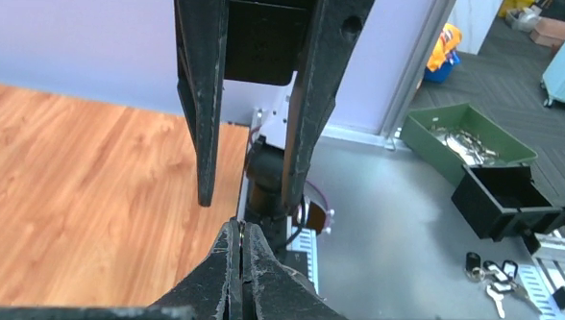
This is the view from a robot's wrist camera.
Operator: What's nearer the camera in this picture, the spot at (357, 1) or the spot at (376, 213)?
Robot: the spot at (357, 1)
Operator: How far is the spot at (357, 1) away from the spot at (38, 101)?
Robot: 82.9 cm
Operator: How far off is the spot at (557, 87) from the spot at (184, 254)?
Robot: 364.7 cm
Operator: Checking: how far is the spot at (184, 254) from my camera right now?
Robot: 59.1 cm
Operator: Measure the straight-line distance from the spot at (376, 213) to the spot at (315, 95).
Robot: 60.5 cm
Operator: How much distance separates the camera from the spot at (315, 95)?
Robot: 17.2 cm
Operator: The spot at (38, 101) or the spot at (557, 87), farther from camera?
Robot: the spot at (557, 87)
